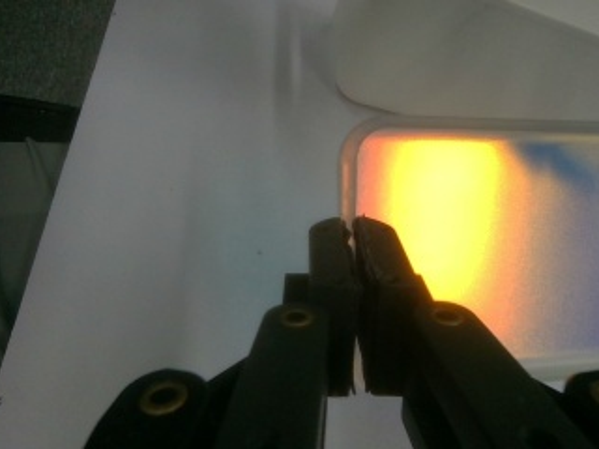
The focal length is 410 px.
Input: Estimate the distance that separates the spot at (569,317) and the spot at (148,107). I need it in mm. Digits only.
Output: 195
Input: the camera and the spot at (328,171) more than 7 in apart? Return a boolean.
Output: true
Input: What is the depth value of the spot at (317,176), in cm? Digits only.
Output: 22
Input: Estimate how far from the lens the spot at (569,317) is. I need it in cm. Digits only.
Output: 10
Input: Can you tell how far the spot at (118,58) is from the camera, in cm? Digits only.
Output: 21
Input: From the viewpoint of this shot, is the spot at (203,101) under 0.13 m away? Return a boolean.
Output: false
